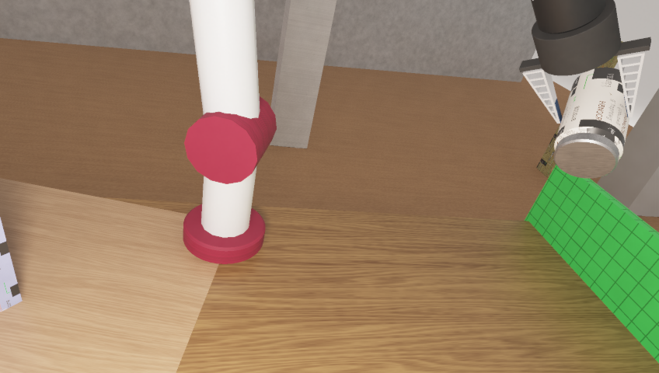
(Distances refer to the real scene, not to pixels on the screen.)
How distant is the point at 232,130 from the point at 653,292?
0.721 m

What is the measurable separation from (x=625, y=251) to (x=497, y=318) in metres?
0.276

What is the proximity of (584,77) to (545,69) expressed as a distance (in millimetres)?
108

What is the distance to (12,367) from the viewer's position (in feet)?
1.520

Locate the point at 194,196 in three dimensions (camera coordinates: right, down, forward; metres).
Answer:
(-0.609, 0.044, 1.891)

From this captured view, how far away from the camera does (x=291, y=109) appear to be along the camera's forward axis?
2339mm

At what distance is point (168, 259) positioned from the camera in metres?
0.644

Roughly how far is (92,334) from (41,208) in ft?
0.921

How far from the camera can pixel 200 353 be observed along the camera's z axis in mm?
525

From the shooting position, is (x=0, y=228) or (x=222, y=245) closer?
(x=0, y=228)

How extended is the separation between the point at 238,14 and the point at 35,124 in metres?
2.126

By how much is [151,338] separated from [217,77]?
33.9 cm

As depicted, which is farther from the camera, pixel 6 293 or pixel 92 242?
pixel 92 242

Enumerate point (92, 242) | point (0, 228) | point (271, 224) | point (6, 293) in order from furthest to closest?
point (271, 224)
point (92, 242)
point (6, 293)
point (0, 228)

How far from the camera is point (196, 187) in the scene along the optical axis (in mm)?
1948

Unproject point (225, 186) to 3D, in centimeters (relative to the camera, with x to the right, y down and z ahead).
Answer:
(-15.1, -0.1, 60.9)

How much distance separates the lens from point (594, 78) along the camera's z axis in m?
0.532

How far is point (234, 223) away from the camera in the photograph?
0.650 m

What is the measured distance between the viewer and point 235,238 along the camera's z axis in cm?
66.2

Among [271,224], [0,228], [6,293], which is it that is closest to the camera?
[0,228]

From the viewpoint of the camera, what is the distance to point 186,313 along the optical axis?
56.9cm

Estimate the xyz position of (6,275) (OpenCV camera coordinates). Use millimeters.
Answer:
(-386, 106, 500)

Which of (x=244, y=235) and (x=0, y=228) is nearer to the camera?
(x=0, y=228)
